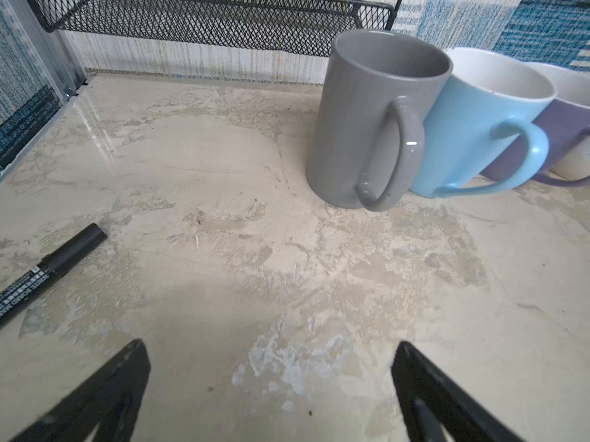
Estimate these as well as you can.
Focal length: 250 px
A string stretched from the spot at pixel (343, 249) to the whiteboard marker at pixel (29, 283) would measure 22.2 centimetres.
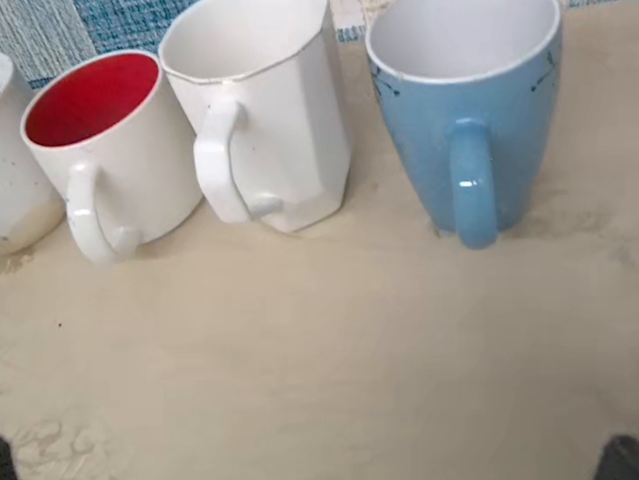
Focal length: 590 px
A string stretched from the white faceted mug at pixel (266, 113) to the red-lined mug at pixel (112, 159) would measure 9.6 centimetres.
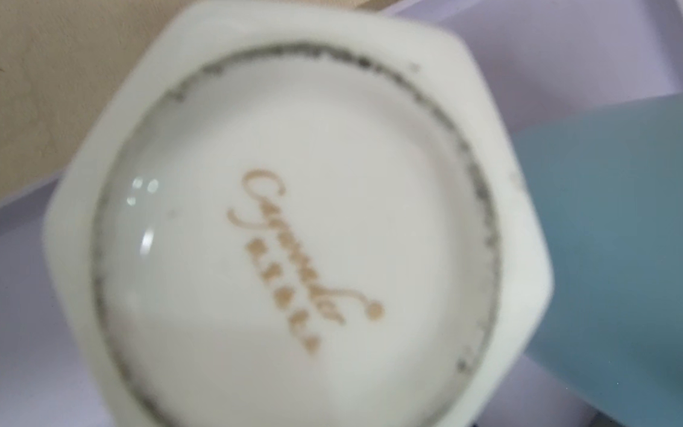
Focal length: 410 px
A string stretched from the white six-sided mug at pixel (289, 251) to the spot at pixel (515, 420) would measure 15.4 centimetres.
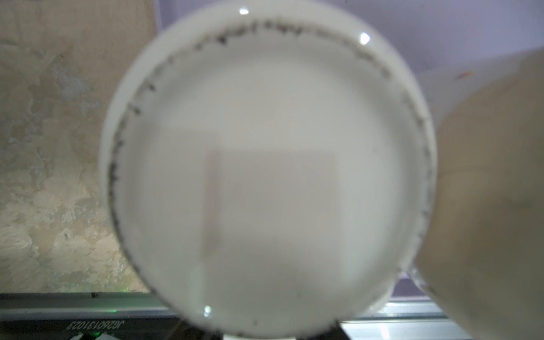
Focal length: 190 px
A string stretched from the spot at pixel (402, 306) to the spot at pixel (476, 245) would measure 16.8 centimetres.
